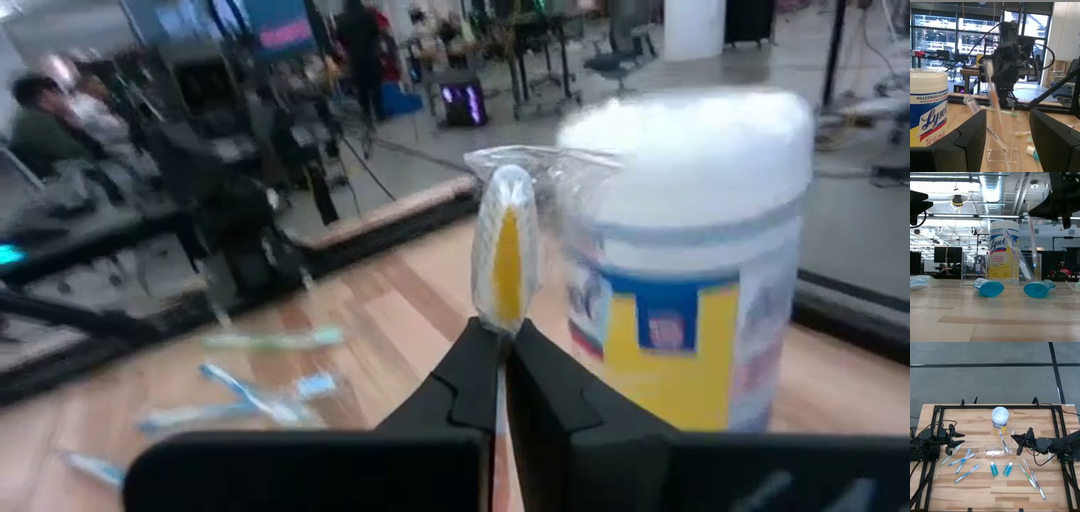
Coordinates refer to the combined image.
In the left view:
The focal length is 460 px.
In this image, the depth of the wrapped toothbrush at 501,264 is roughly 9.7 cm.
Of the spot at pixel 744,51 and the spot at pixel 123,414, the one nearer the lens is the spot at pixel 123,414.
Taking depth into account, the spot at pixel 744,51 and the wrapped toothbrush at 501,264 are 629.5 cm apart.
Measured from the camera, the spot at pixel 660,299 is 19.2 cm away.
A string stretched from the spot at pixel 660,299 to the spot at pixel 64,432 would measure 53.3 cm.
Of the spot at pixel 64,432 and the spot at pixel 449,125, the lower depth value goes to the spot at pixel 64,432.
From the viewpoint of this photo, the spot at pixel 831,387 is 31.5 cm away.
